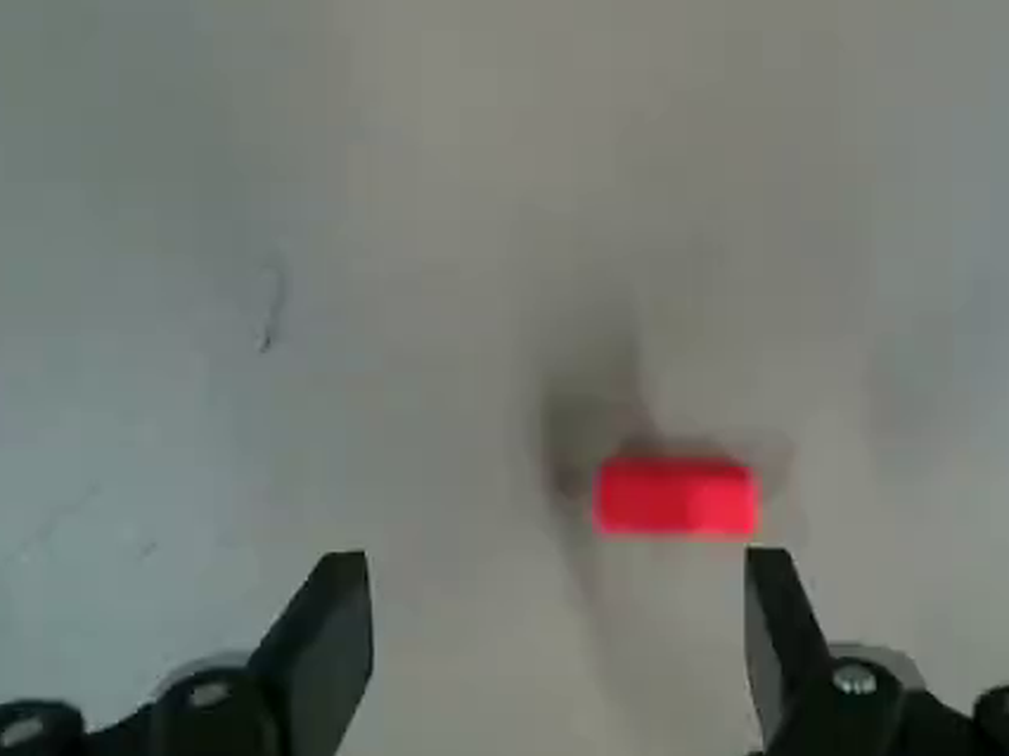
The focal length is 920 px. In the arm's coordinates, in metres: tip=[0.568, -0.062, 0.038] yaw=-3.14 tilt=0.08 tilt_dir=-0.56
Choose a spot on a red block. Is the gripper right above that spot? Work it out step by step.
Red block: pixel (645, 494)
Going straight down, the gripper lands at: (585, 512)
Offset right in the image ~ 0.013 m
Offset up in the image ~ 0.008 m
Image right, in the arm's axes = (cos(yaw), sin(yaw)) = (cos(-3.14), sin(-3.14)) = (-1.000, -0.002)
Image up, in the arm's axes = (-sin(yaw), cos(yaw)) = (0.002, -1.000)
Move = offset right * image right + offset up * image up = 0.013 * (-1.000, -0.002) + 0.008 * (0.002, -1.000) = (-0.013, -0.008) m
Goal = tip + move = (0.568, -0.062) + (-0.013, -0.008) = (0.555, -0.070) m
Distance to move = sqrt((-0.013)**2 + (-0.008)**2) = 0.015 m
Lined up (within 0.02 m)? 0.015 < 0.02, so yes
